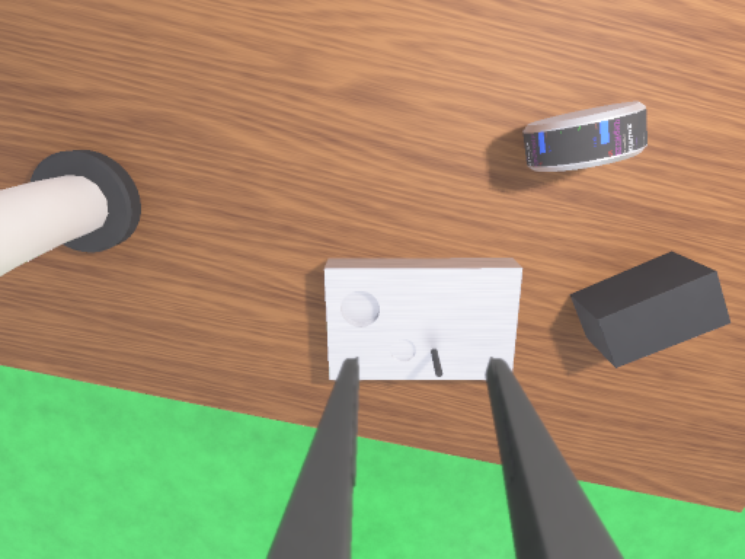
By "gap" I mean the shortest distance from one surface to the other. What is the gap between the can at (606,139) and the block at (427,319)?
8.4 centimeters

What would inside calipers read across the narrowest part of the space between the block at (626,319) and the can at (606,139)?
11.6 centimeters

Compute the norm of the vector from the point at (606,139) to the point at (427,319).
20.1 centimeters

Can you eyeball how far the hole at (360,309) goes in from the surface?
1.1 centimeters

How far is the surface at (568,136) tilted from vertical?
56°

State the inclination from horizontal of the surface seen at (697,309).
0°

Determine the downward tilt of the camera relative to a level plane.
71°

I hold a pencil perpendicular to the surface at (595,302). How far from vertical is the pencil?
90°

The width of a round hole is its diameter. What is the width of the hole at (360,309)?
3.6 centimeters

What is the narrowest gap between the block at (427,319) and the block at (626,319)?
5.7 centimeters

